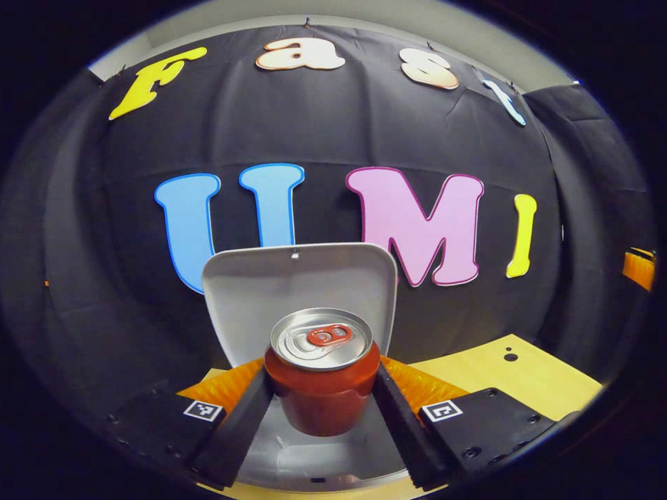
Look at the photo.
pop can position in the image ... (322, 378)
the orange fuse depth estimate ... No orange fuse visible.
more distant of pixel (267, 250) / pixel (338, 203) ... Pixel (338, 203).
